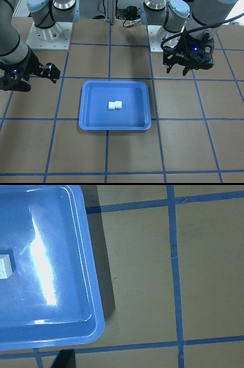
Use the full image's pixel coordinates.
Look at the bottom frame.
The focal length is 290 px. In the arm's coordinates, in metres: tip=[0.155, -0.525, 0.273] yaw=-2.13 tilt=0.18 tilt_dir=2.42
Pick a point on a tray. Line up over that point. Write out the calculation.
Tray: pixel (21, 314)
Going straight down, the gripper lands at: (154, 237)
Error right in the picture ≈ -0.218 m
Error up in the picture ≈ -0.129 m
Picture right, in the arm's axes = (cos(yaw), sin(yaw)) = (cos(-2.13), sin(-2.13)) = (-0.531, -0.848)
Picture up, in the arm's axes = (-sin(yaw), cos(yaw)) = (0.848, -0.531)
Move = error right · picture right + error up · picture up = -0.218 · (-0.531, -0.848) + (-0.129) · (0.848, -0.531) = (0.006, 0.253) m
New position = tip + move = (0.155, -0.525) + (0.006, 0.253) = (0.161, -0.272) m
Distance to move = √(0.006² + 0.253²) = 0.253 m
Lined up already (within 0.02 m)? 0.253 ≥ 0.02, so no
